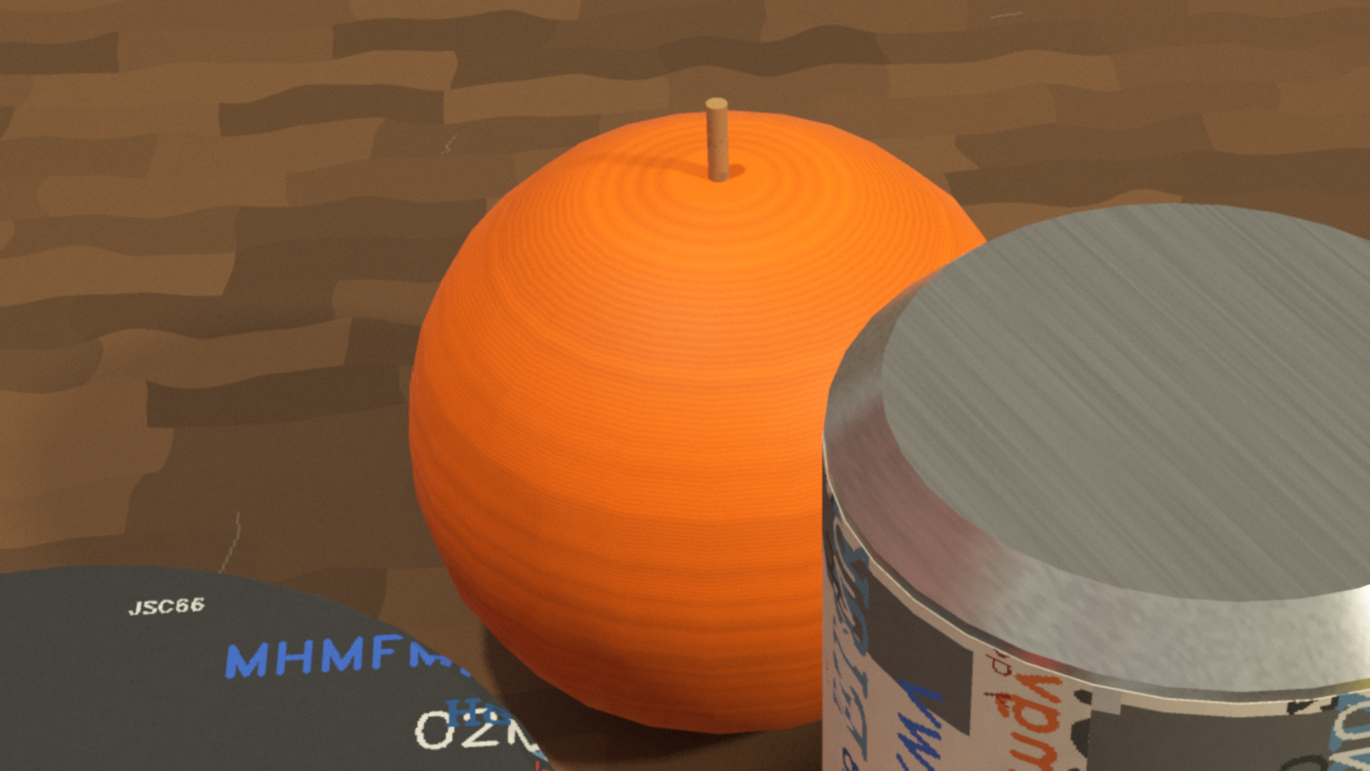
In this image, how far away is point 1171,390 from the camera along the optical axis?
0.622 ft

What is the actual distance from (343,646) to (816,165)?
133 mm

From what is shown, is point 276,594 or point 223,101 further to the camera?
point 223,101

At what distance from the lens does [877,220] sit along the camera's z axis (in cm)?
31.9

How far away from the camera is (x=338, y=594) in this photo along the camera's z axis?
376mm

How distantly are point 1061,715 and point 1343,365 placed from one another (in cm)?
3.5

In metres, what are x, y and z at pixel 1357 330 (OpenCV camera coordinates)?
(0.048, -0.004, 0.194)

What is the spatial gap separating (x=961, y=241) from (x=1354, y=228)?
0.132m

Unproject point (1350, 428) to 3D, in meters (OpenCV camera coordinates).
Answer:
(0.045, 0.003, 0.186)

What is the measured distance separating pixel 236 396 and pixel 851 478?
0.237 metres

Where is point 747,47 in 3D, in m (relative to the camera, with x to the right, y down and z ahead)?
(0.011, -0.061, 0.487)

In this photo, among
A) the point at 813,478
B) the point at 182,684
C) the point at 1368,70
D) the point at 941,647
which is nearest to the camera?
the point at 941,647

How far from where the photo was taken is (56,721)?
203mm

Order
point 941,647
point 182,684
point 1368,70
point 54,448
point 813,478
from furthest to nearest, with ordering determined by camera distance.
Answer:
point 1368,70
point 54,448
point 813,478
point 182,684
point 941,647

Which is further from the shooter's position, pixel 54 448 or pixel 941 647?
pixel 54 448

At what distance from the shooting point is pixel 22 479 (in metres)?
0.397

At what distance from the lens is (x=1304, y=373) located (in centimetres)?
19.1

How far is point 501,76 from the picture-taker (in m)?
0.482

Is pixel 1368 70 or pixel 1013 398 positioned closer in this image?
pixel 1013 398

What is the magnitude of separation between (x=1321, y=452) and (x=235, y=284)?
0.277 m

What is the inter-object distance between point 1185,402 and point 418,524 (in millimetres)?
212

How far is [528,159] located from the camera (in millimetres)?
460

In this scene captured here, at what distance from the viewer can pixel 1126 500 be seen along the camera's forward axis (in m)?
0.181
